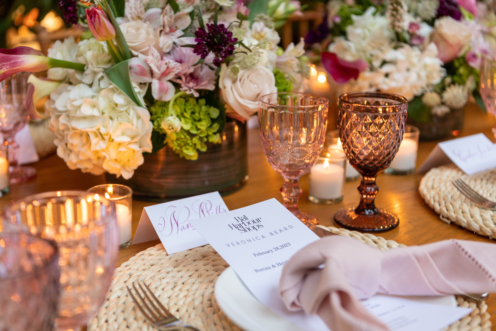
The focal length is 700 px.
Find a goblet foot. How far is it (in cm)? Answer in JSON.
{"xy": [366, 220], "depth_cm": 87.7}
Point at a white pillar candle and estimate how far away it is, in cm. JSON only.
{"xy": [124, 223], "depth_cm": 80.4}
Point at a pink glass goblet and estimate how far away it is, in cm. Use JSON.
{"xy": [293, 140], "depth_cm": 83.8}
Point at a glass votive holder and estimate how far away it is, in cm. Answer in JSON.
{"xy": [120, 208], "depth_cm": 80.7}
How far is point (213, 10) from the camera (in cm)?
91.5
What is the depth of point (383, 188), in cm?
100.7
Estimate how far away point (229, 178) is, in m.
0.955
